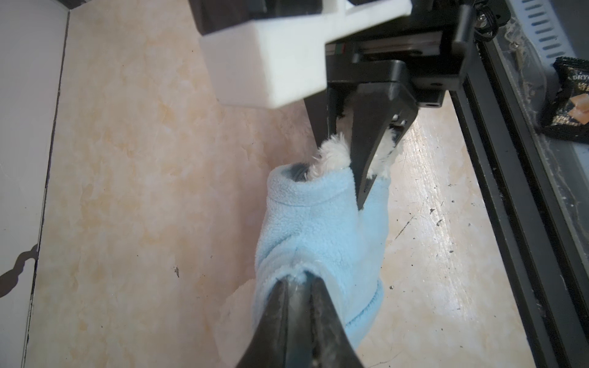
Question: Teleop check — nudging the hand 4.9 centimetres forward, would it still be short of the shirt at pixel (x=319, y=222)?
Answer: nope

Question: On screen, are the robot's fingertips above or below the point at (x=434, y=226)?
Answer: below

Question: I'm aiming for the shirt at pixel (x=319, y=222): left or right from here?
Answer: right

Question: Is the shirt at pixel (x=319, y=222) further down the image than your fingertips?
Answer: nope

